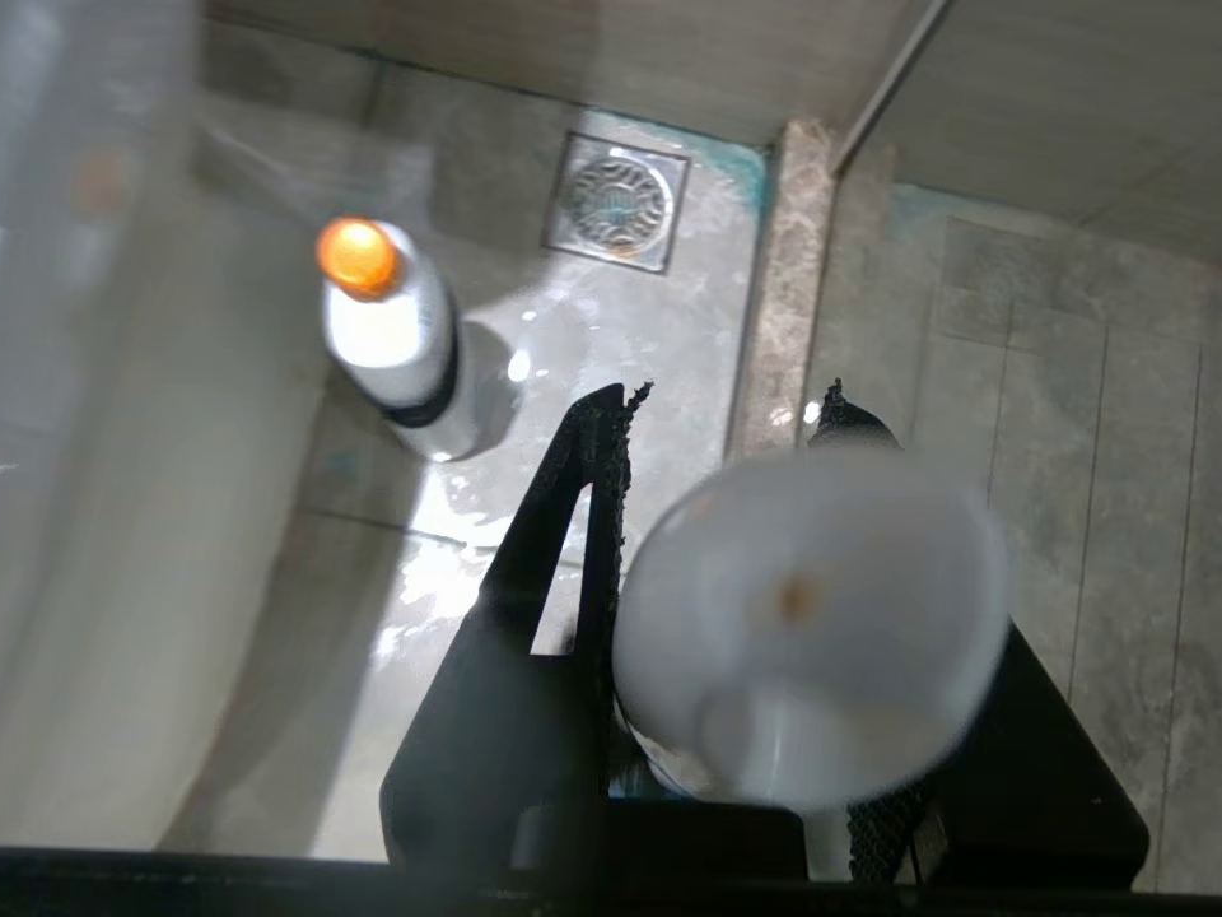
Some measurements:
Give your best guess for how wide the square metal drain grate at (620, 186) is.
Approx. 10.2 centimetres

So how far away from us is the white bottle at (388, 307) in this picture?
Approx. 38.6 centimetres

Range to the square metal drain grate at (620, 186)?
Approx. 67.6 centimetres

